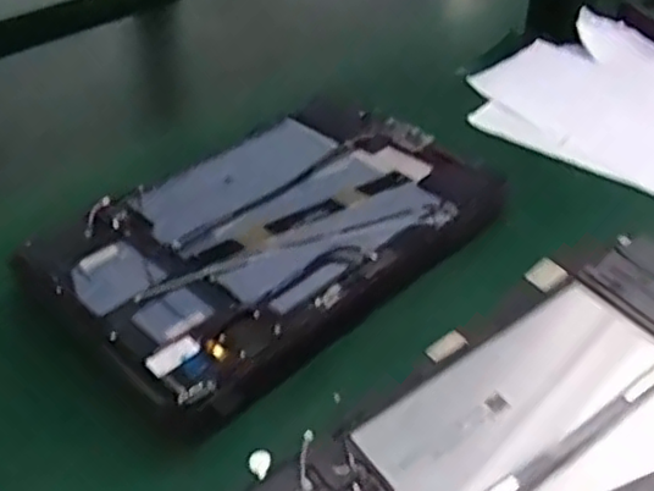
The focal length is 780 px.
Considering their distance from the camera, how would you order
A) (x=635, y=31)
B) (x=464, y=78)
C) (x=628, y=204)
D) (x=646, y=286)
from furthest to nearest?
(x=635, y=31) → (x=464, y=78) → (x=628, y=204) → (x=646, y=286)

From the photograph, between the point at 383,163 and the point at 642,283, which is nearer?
the point at 642,283

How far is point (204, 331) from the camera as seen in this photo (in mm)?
364

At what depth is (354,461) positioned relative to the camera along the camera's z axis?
0.302 meters

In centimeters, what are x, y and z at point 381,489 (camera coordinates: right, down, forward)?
(2.0, 9.1, 29.4)

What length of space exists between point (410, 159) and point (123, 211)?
17.3 cm

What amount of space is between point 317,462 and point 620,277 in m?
0.160

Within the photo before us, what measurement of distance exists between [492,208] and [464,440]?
18.7 centimetres

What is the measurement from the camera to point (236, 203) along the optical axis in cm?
44.6

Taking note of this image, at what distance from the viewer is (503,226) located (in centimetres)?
45.7

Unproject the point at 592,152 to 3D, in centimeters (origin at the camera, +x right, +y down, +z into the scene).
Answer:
(18.2, -6.4, 53.7)

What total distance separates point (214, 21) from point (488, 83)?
39.2 centimetres

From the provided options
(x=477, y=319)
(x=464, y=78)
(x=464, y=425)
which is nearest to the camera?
(x=464, y=425)

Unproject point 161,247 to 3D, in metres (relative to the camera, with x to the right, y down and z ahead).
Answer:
(-0.087, 0.001, 0.413)

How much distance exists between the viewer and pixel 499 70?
1.969 feet

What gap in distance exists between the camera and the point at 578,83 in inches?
23.31

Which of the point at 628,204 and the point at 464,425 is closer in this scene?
the point at 464,425

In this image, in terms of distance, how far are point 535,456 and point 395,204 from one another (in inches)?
7.29

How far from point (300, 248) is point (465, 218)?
0.346ft

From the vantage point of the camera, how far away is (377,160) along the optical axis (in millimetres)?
476

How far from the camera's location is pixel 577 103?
1.886 ft

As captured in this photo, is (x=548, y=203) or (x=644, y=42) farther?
(x=644, y=42)

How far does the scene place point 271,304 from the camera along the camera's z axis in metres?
0.379
